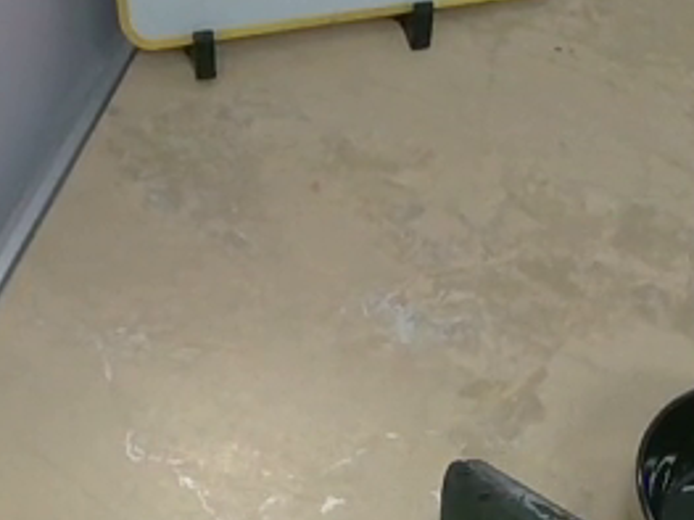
1. Please report the distance between the lens and pixel (597, 376). [cm]
58.9
2. Would you say pixel (550, 162) or pixel (196, 508) is farther from the camera?
pixel (550, 162)
3. Looking at this photo, what's the depth of pixel (278, 368) in cm?
56.8
4. Between pixel (550, 162) and pixel (215, 373), what's the distance in cm?
25.4
